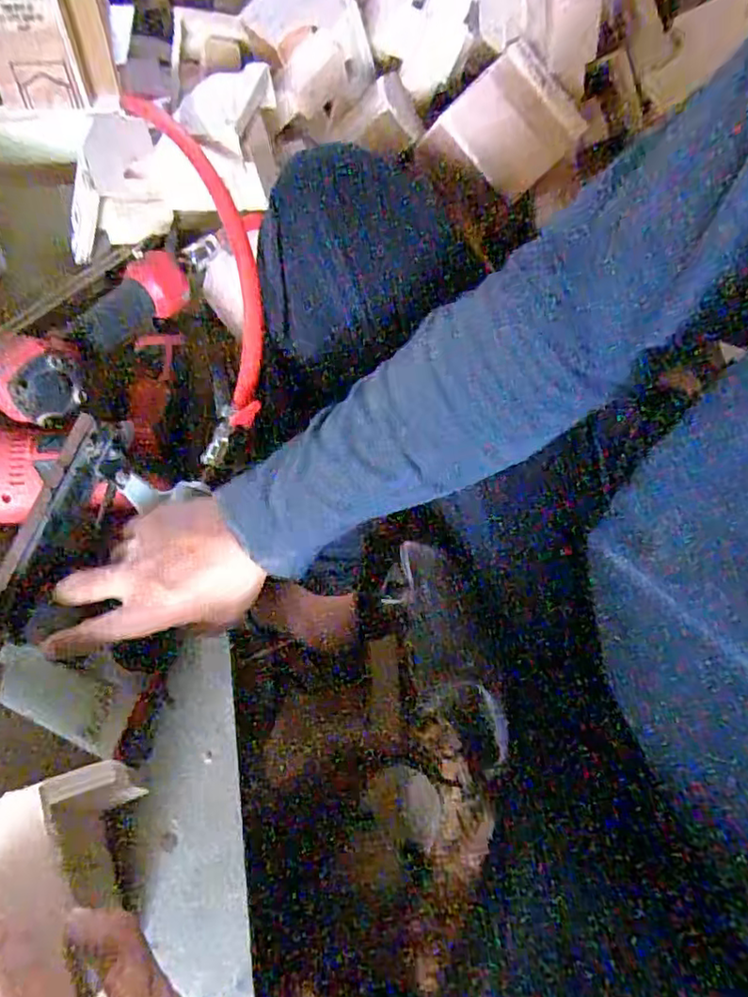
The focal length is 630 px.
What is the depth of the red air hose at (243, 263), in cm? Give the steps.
Edge pixels: (132, 94), (248, 428)
Actual size ≈ 27.9 cm
Size in pixels = √((248 - 132)² + (428 - 94)²) = 354 px
Depth = focal length · actual size / size in pixels = 630 · 27.9 / 354 = 49.7 cm
